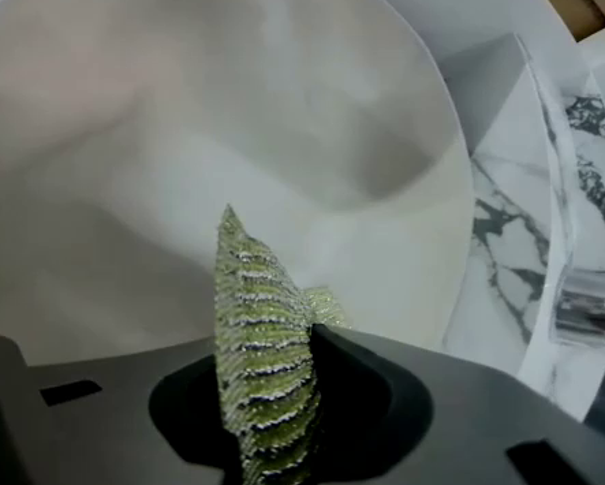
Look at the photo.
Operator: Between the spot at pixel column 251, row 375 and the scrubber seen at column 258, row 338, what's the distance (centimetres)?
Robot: 1.3
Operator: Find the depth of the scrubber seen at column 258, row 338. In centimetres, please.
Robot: 7.3
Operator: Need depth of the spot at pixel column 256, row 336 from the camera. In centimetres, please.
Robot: 7.3
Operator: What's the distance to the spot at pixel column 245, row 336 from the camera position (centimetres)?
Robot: 7.1
